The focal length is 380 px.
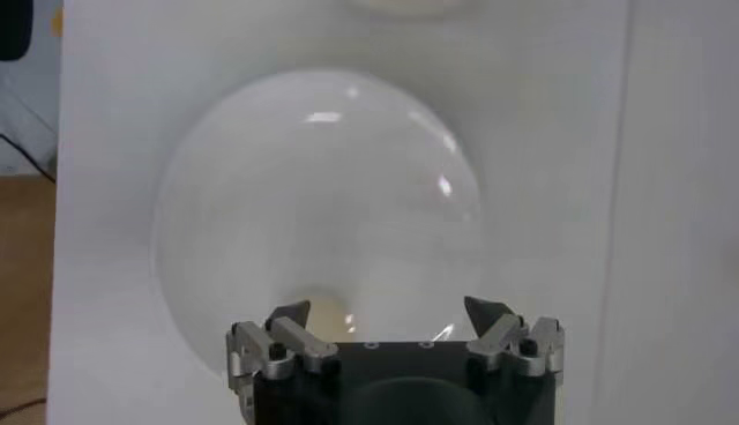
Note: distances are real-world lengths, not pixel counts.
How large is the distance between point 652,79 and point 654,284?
0.26 metres

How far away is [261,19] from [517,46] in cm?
27.4

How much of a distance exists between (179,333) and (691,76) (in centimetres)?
66.3

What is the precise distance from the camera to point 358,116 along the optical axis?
0.36m

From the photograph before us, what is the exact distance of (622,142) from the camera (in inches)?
18.09

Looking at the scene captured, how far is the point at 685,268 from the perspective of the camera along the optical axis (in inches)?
19.79

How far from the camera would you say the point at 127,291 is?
0.33 m

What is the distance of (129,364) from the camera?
33.3cm

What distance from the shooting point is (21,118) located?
737 mm

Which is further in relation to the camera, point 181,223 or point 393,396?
point 181,223

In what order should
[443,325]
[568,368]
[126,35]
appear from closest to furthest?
[126,35], [443,325], [568,368]

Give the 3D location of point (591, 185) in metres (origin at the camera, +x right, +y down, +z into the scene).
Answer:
(0.265, -0.041, 0.457)

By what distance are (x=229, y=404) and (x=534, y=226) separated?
0.37 m

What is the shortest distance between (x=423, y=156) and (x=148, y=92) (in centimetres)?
25.5

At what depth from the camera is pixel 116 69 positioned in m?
0.32

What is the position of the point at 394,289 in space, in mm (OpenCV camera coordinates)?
(22, 72, 392)

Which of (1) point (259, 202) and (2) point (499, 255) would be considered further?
(2) point (499, 255)

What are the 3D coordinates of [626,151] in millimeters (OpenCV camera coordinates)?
(311, -83, 462)

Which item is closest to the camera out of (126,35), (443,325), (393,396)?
(393,396)

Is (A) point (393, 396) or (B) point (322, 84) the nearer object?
(A) point (393, 396)

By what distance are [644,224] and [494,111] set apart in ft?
0.83

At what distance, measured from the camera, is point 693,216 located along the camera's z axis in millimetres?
501

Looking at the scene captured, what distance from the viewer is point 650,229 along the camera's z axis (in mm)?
482
